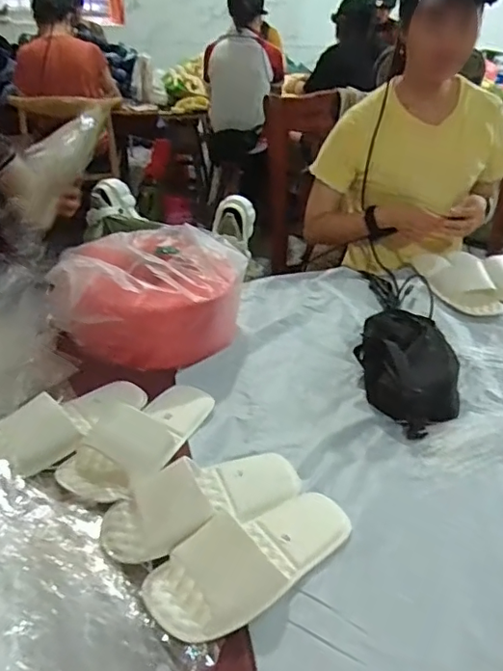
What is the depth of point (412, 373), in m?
0.782
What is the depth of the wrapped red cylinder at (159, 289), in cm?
93.6
